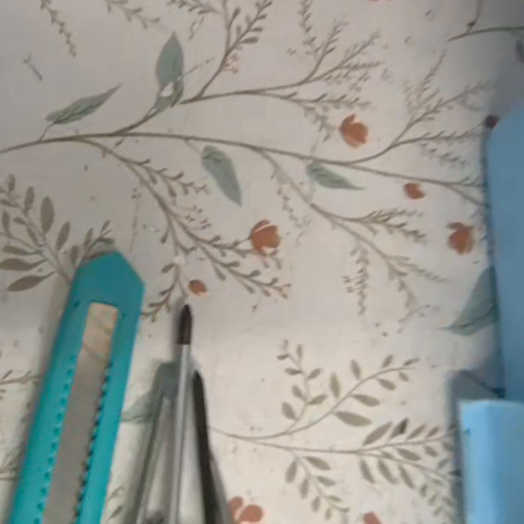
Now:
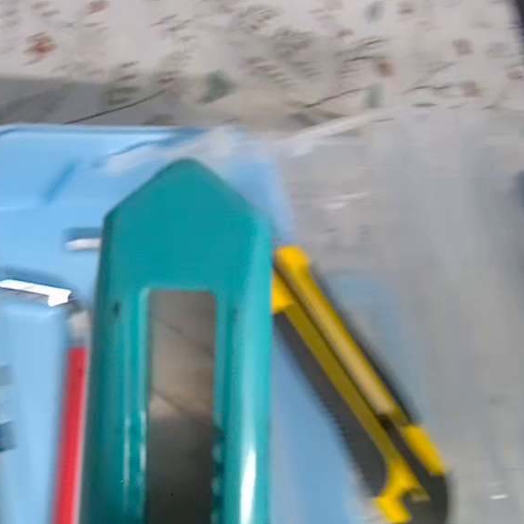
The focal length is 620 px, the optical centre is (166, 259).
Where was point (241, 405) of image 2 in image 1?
moved
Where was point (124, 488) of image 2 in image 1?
moved
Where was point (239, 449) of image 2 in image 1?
moved
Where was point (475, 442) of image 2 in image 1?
out of view
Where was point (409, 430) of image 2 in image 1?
out of view
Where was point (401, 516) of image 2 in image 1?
out of view
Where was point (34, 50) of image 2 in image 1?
out of view
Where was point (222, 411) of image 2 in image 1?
moved
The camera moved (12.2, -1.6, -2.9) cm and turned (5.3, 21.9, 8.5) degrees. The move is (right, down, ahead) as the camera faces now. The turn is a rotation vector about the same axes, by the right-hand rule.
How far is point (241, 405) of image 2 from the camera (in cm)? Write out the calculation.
Match in image 1: it moved, so can't triangulate
Depth: about 8.3 cm
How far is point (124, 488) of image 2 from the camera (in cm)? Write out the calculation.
Match in image 1: it moved, so can't triangulate
Depth: about 8.3 cm
